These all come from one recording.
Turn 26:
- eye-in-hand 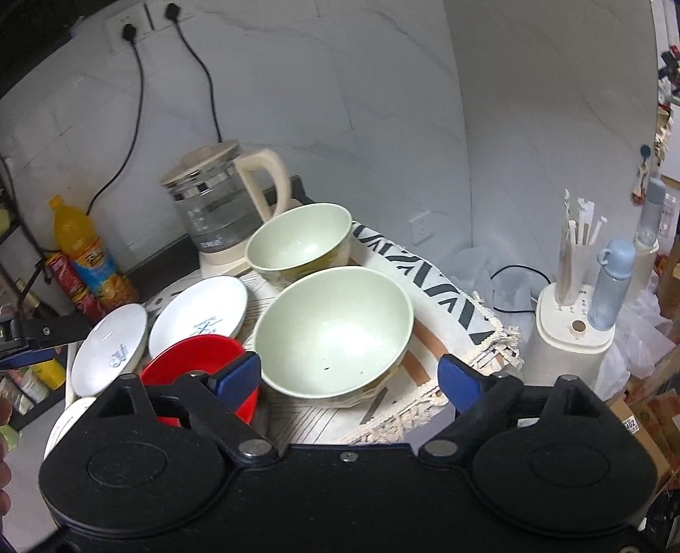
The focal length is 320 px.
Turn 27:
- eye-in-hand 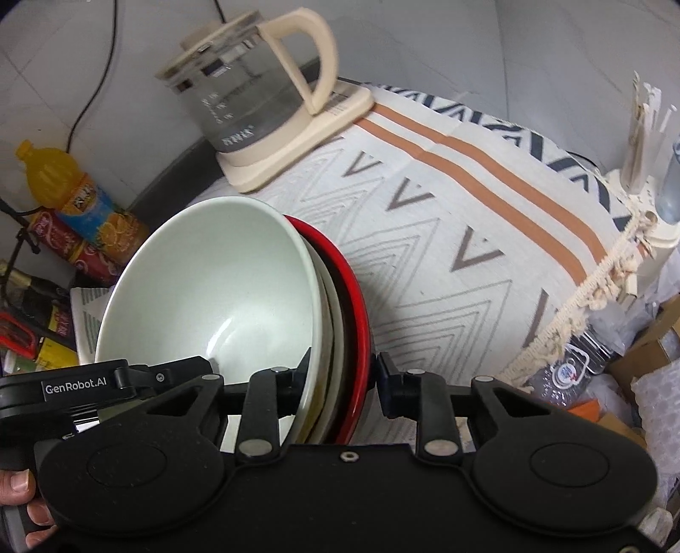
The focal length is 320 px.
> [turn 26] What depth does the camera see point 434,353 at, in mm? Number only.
323
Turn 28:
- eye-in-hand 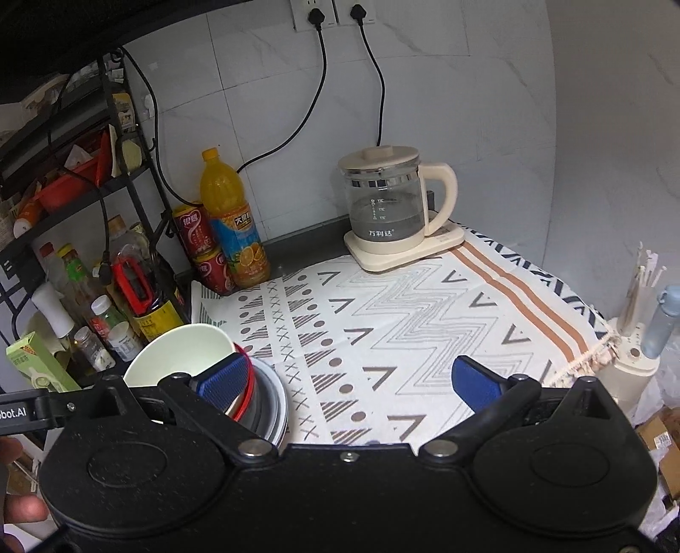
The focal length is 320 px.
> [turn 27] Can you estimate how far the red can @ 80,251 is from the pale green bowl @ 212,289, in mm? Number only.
413
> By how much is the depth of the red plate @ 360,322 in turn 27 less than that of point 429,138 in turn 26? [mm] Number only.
709
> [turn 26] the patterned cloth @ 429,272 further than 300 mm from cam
Yes
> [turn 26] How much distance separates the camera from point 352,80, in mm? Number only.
636
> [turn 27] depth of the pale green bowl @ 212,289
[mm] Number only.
181
